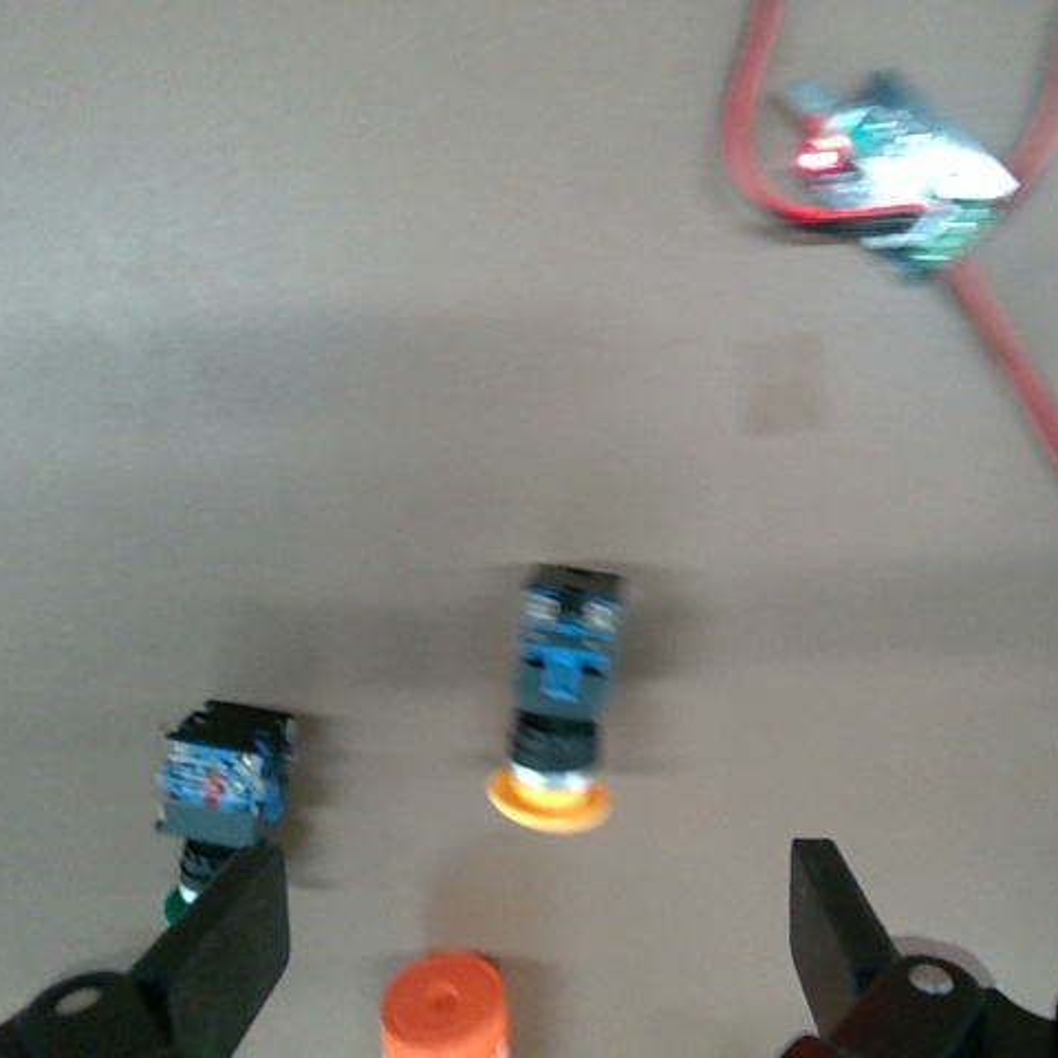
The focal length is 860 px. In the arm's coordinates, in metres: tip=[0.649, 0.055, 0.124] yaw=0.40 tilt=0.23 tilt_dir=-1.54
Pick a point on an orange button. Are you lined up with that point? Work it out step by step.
Orange button: pixel (446, 1003)
Spot straight below the gripper: (590, 649)
Error right in the image ≈ -0.058 m
Error up in the image ≈ -0.149 m
Image right, in the arm's axes = (cos(yaw), sin(yaw)) = (cos(0.40), sin(0.40)) = (0.921, 0.389)
Image up, in the arm's axes = (-sin(yaw), cos(yaw)) = (-0.389, 0.921)
Move = error right × image right + error up × image up = -0.058 × (0.921, 0.389) + (-0.149) × (-0.389, 0.921) = (0.005, -0.160) m
New position = tip + move = (0.649, 0.055) + (0.005, -0.160) = (0.654, -0.105) m
Length of the move = √(0.005² + (-0.160)²) = 0.160 m
Lined up (within 0.02 m)? 0.160 ≥ 0.02, so no
